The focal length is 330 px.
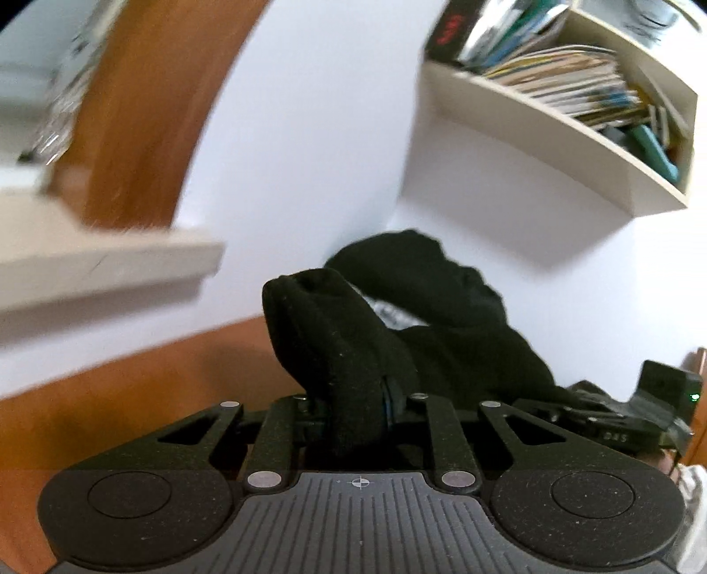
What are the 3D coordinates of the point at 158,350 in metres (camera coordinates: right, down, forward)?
(-0.187, 0.046, 0.257)

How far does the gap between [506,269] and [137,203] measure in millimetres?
704

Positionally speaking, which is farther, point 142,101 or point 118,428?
point 118,428

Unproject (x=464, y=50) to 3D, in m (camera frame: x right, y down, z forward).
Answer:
(0.170, -0.420, 0.412)

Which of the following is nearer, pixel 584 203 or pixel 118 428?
pixel 118 428

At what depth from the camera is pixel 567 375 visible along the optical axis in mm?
683

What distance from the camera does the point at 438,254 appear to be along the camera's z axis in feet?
2.064

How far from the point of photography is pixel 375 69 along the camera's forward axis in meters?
0.348

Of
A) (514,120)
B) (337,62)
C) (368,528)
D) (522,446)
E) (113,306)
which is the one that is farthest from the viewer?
(514,120)

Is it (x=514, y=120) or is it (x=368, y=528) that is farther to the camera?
(x=514, y=120)

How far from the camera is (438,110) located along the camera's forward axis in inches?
25.31

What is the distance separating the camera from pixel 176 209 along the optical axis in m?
0.203

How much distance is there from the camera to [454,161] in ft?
2.249

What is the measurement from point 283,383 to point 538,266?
0.619m

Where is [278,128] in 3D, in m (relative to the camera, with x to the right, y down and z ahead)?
(-0.079, -0.159, 0.268)

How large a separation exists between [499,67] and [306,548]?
635 millimetres

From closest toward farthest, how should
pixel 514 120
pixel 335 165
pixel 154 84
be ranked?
pixel 154 84
pixel 335 165
pixel 514 120

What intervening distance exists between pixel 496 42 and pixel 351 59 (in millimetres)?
321

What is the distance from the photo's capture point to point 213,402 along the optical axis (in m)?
0.239

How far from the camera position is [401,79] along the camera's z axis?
1.398 feet

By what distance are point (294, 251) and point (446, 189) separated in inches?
17.32

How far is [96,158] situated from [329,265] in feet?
1.337

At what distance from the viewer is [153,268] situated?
18.2 centimetres
